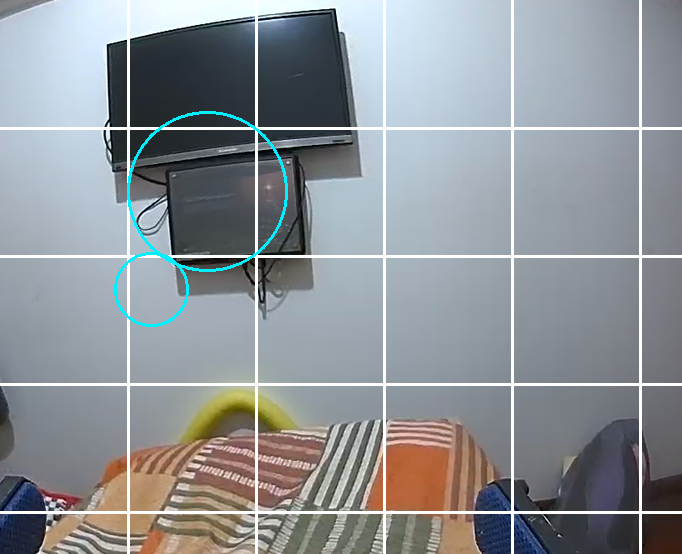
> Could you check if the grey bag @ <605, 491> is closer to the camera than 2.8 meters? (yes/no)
Yes.
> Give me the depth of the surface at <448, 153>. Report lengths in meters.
Approx. 1.52 meters.
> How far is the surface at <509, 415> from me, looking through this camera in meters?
Approx. 1.57 meters.
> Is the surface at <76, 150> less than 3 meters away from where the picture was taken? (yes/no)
Yes.
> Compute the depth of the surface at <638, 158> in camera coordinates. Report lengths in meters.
Approx. 1.53 meters.
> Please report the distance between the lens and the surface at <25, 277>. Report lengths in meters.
Approx. 1.51 meters.
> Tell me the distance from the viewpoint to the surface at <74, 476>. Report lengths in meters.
Approx. 1.55 meters.
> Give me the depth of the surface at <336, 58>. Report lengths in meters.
Approx. 1.43 meters.
